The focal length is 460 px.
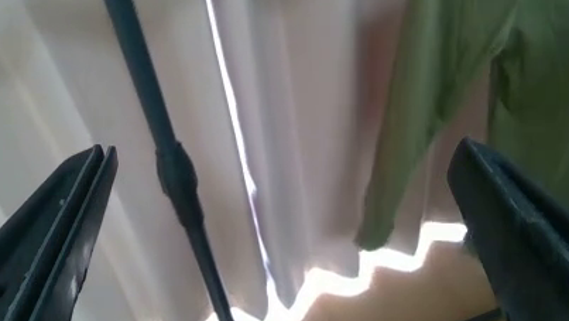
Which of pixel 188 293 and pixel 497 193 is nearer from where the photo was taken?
pixel 497 193

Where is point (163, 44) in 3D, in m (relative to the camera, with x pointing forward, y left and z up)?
(0.641, 0.171, 0.163)

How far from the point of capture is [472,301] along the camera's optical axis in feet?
3.659

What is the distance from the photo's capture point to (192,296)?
104.9cm

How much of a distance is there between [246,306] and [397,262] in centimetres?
40.5

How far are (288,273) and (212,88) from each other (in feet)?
1.903

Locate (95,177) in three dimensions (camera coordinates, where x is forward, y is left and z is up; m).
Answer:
(0.165, 0.070, -0.006)

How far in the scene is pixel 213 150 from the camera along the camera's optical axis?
79.7cm

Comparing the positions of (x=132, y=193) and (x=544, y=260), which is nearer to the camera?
(x=544, y=260)

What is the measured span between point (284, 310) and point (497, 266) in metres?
1.045

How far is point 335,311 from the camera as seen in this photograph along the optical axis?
112.2 centimetres

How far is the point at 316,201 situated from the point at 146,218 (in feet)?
1.178

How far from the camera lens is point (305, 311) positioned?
1.127 meters

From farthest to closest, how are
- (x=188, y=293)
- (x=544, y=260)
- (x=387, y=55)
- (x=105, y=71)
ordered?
(x=188, y=293) > (x=387, y=55) > (x=105, y=71) > (x=544, y=260)

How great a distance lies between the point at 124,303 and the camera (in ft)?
3.258

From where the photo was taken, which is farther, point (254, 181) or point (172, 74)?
point (254, 181)

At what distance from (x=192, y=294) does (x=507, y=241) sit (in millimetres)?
988

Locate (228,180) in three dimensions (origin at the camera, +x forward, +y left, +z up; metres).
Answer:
(0.854, 0.106, -0.037)

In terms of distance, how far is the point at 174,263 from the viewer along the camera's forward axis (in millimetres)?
947

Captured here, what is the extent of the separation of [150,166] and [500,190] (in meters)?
0.680

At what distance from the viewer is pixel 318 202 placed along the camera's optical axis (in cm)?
99.1

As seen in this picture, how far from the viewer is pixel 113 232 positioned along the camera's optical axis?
32.72 inches

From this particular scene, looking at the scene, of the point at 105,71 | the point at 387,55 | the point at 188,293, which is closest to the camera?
the point at 105,71
